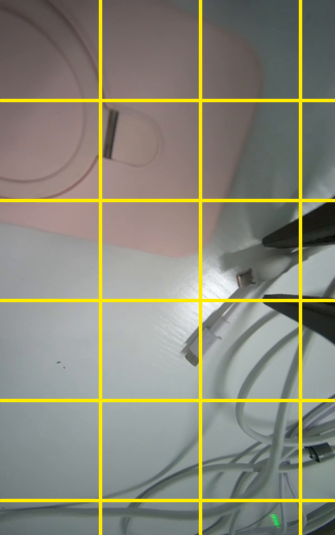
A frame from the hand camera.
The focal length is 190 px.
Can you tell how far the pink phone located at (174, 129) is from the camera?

Approx. 6.9 centimetres

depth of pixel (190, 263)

Approx. 9.6 centimetres

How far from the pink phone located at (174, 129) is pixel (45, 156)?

Approx. 4.4 centimetres

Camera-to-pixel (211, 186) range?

Approx. 7.8 centimetres

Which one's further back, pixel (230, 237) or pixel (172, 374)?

Pixel (172, 374)

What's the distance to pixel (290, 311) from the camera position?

Approx. 7.4 centimetres

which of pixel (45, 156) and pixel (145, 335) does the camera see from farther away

Pixel (145, 335)

